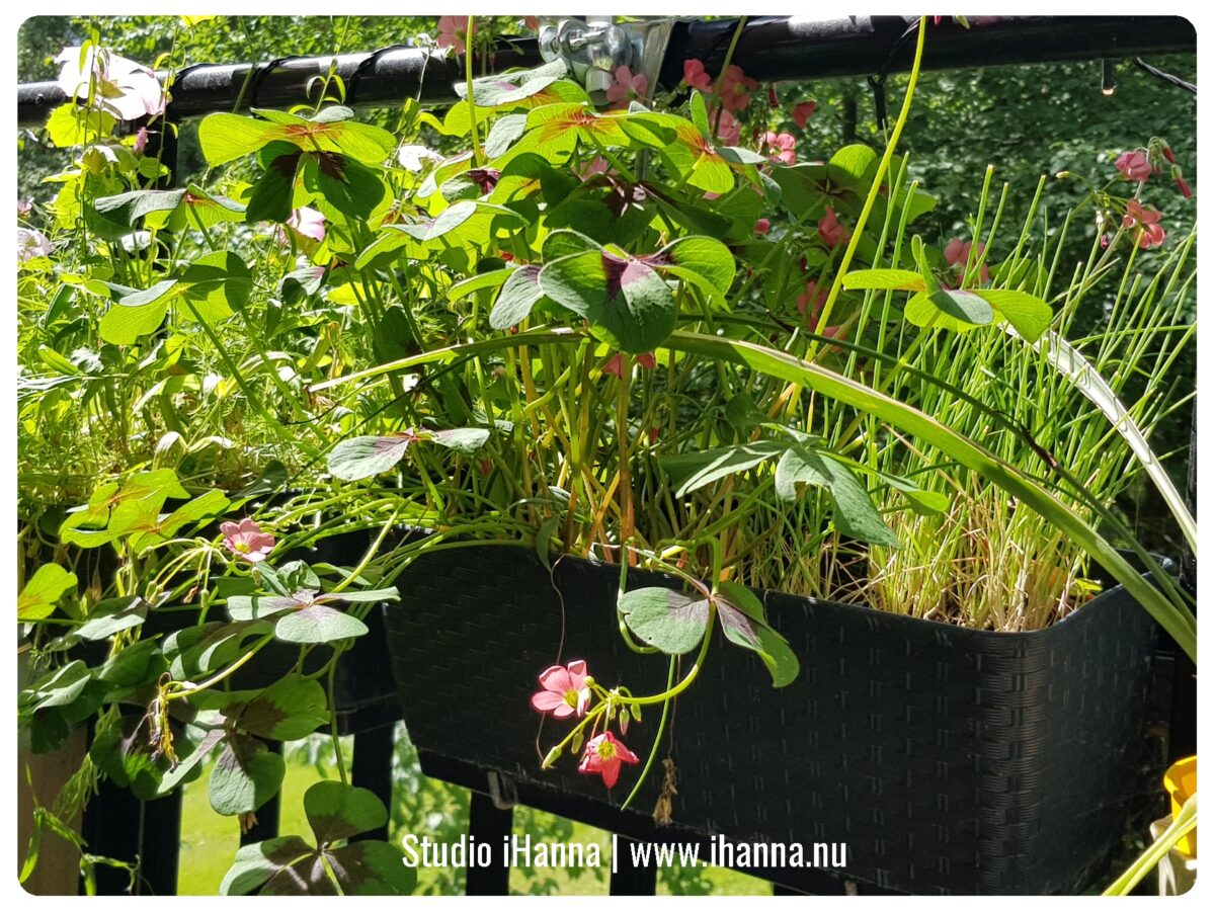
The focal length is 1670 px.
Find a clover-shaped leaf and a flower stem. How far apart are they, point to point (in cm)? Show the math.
Clover-shaped leaf: pixel (327, 854), depth ~ 94.2 cm
Flower stem: pixel (871, 188), depth ~ 99.6 cm
Difference in the image plane ~ 49.6 cm
Depth difference = 99.6 - 94.2 = 5.4 cm
Straight-line distance = sqrt(difference in the image plane**2 + depth difference**2) = sqrt(49.6**2 + 5.4**2) = 49.9 cm
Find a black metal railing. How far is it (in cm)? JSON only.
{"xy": [689, 42], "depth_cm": 119.5}
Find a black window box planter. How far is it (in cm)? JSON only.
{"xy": [808, 745], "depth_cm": 97.5}
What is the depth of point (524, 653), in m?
1.06
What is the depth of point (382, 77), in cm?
137.6
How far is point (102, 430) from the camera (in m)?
1.30
